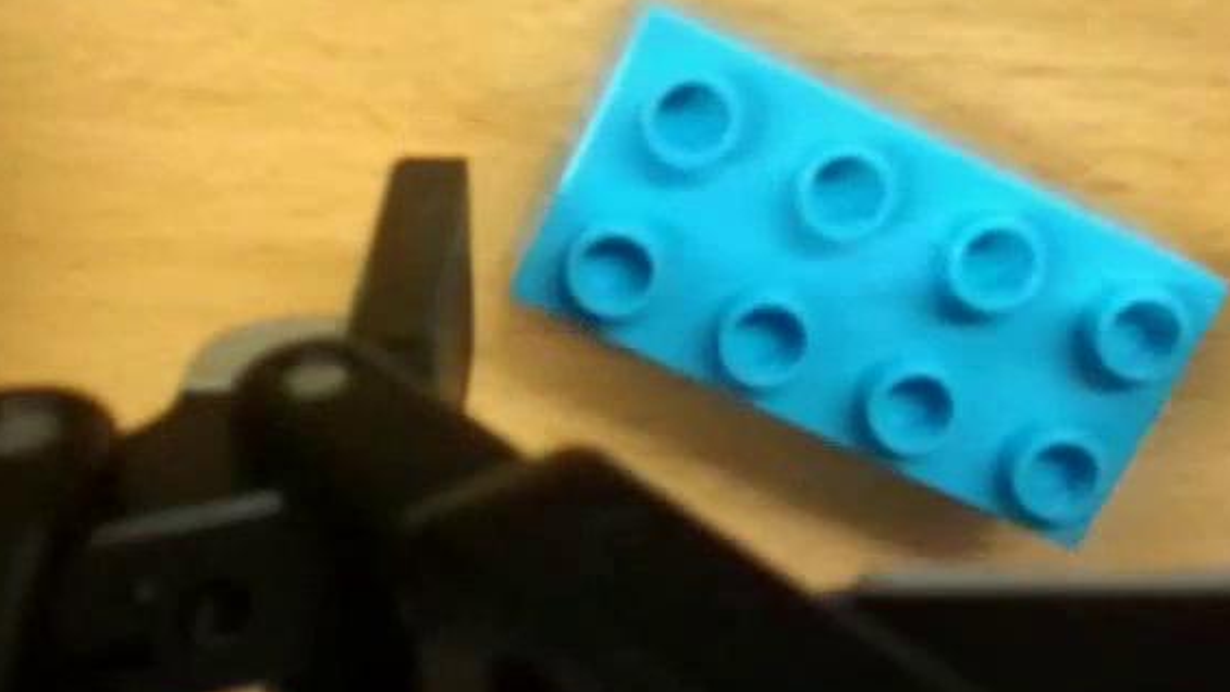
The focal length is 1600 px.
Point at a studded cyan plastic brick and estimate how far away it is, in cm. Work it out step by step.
Position in the image: (865, 270)
Opposite edges: (578, 144), (1152, 423)
Size in the image = √((1152 - 578)² + (423 - 144)²) = 638 px
True size ≈ 6.7 cm
Depth = focal length × true size / size in the image = 1600 × 6.7 / 638 = 16.8 cm
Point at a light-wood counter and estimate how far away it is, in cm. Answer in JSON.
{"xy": [136, 11], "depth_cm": 16.4}
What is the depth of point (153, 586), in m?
0.112
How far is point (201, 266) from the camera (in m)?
0.171
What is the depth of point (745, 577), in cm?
8.7
